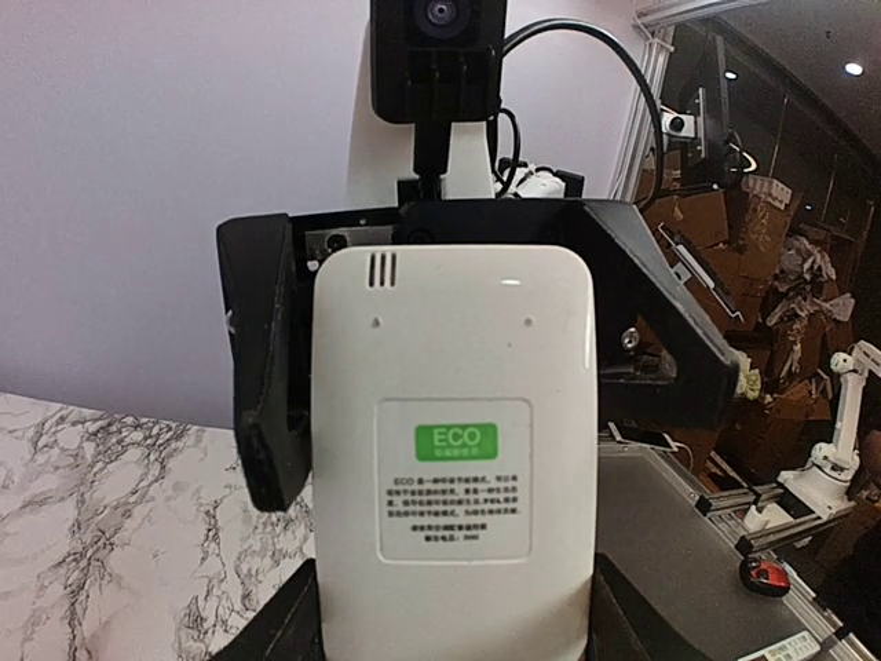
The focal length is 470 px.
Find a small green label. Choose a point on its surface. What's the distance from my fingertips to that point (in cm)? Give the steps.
Where the fingertips would meet: at (454, 581), depth ≈ 9.3 cm
Small green label: at (438, 441), depth ≈ 8.4 cm
Forward = object depth - fingertip depth = 8.4 - 9.3 = -0.9 cm
Right of the fingertips ≈ -0.3 cm
Down from the fingertips ≈ -3.4 cm
Distance = sqrt(forward^2 + right^2 + down^2) = sqrt((-0.9)^2 + (-0.3)^2 + (-3.4)^2) = 3.5 cm
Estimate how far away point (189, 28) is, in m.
0.445
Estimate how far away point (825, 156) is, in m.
2.590
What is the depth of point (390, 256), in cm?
8.7
